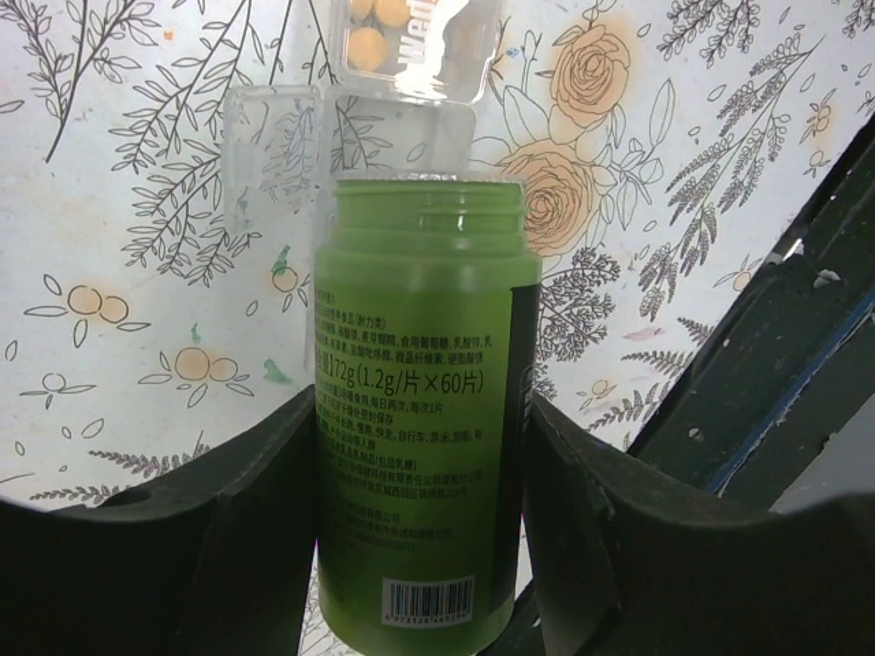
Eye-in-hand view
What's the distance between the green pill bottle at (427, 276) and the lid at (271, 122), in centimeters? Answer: approx 8.4 cm
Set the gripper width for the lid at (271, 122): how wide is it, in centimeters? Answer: 2.6 cm wide.
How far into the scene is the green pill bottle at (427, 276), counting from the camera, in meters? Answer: Around 0.095 m.
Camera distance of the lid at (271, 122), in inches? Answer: Looks like 5.8 in.
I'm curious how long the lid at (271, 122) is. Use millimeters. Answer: Looks like 37 mm.
